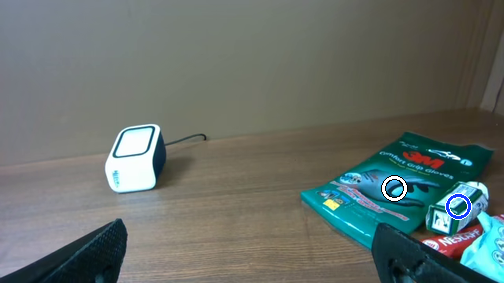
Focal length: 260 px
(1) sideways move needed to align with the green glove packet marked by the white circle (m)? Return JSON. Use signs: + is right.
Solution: {"right_m": 0.205}
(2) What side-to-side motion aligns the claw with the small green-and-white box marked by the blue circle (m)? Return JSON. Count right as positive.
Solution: {"right_m": 0.233}
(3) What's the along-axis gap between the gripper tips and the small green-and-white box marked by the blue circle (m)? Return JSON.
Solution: {"estimate_m": 0.157}
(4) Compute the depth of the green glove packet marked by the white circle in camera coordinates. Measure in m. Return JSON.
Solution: {"estimate_m": 0.364}
